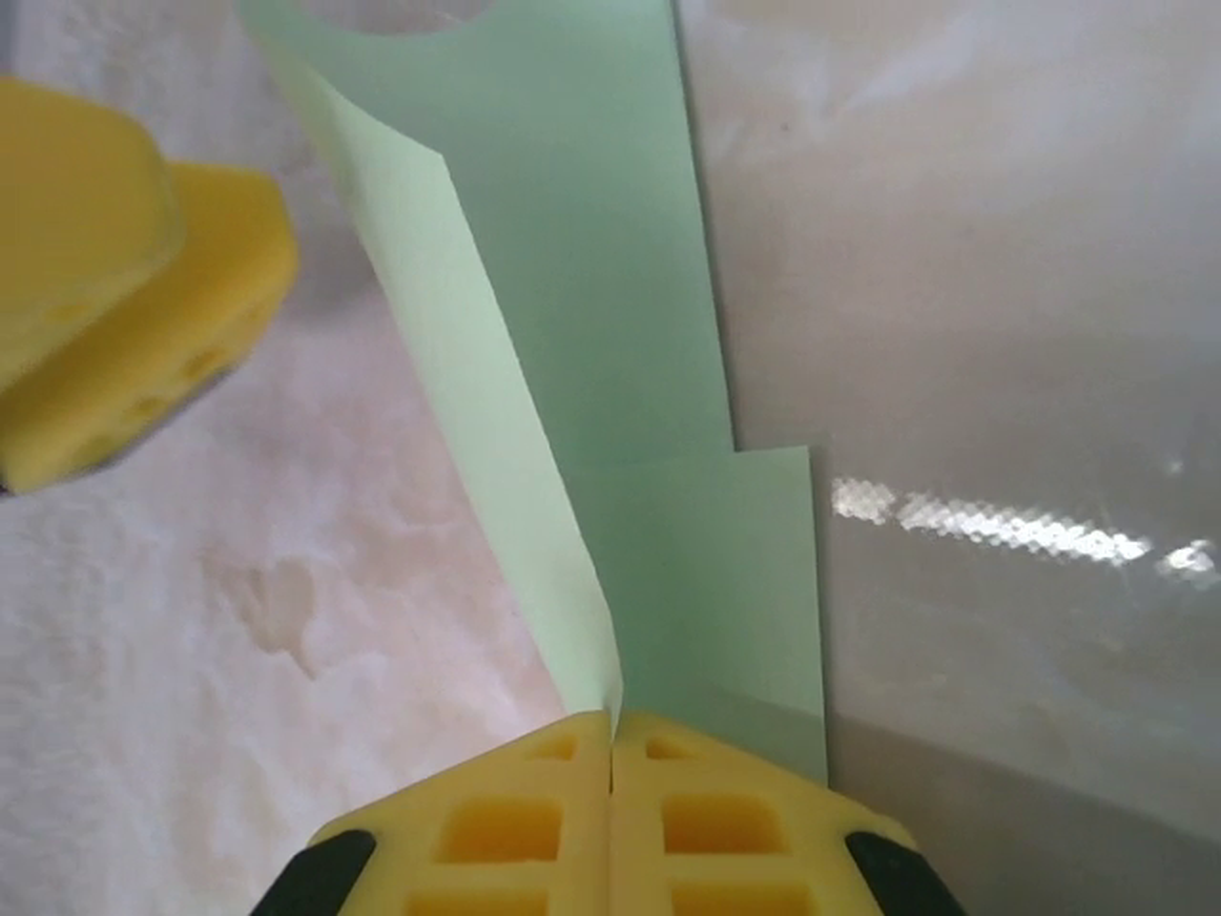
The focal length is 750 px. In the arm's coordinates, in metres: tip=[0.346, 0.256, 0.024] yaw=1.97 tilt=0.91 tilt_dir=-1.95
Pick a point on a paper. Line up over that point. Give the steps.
Paper: pixel (573, 229)
Where the gripper would land: (689, 730)
Offset right in the image ≈ -0.011 m
Offset up in the image ≈ 0.073 m
Image right, in the arm's axes = (cos(yaw), sin(yaw)) = (cos(1.97), sin(1.97)) = (-0.389, 0.921)
Image up, in the arm's axes = (-sin(yaw), cos(yaw)) = (-0.921, -0.389)
Move = offset right * image right + offset up * image up = -0.011 * (-0.389, 0.921) + 0.073 * (-0.921, -0.389) = (-0.063, -0.039) m
Target = tip + move = (0.346, 0.256) + (-0.063, -0.039) = (0.283, 0.217) m
Length of the move = sqrt((-0.063)^2 + (-0.039)^2) = 0.074 m
Lined up before moving (within 0.02 m)? 0.074 >= 0.02, so no
